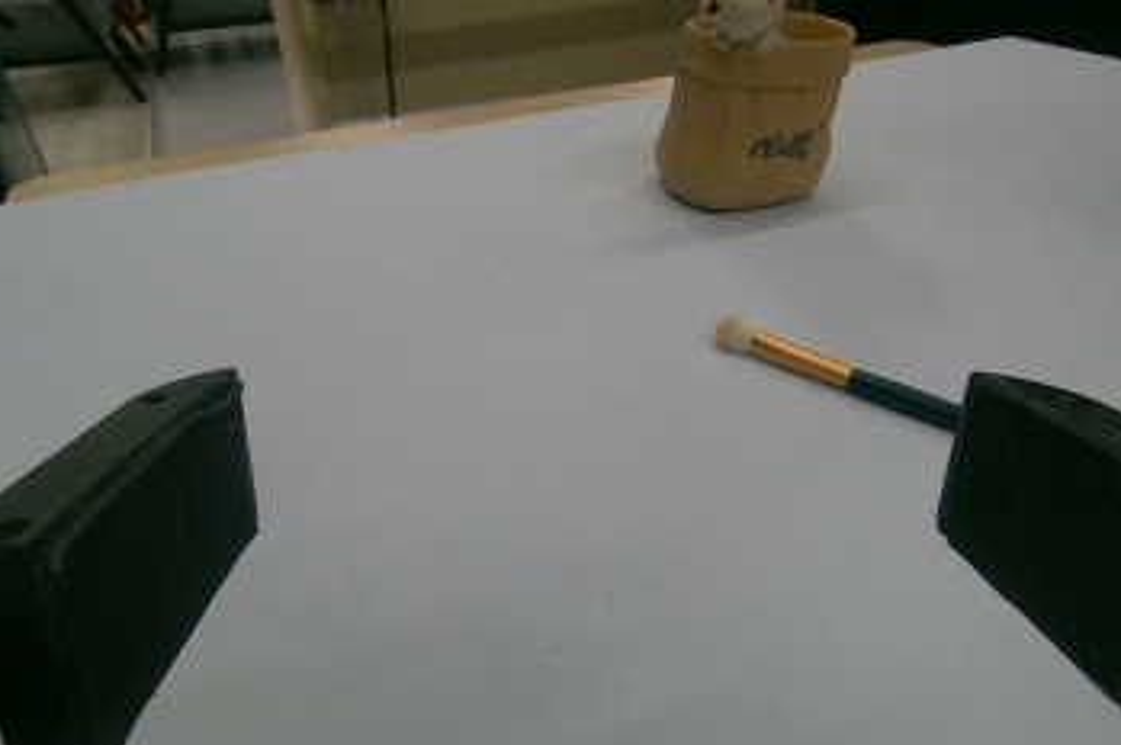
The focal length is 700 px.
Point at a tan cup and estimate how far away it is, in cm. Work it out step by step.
Pixel: (743, 146)
Opposite edges: (672, 91), (829, 127)
Apparent size = sqrt((829 - 672)**2 + (127 - 91)**2) = 161 px
Actual size ~ 7.5 cm
Distance = focal length * actual size / apparent size = 700 * 7.5 / 161 = 32.6 cm
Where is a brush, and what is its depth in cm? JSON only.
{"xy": [743, 341], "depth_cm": 24.8}
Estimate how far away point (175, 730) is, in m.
0.15
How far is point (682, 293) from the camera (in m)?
0.28
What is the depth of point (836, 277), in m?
0.29
